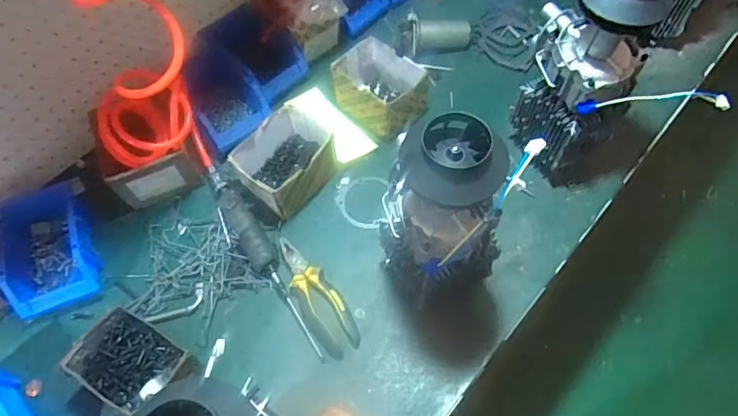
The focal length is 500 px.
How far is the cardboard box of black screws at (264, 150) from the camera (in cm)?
81.9
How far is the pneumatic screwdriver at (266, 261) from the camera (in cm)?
77.0
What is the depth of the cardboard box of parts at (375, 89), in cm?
89.2
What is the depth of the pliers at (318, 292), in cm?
75.2
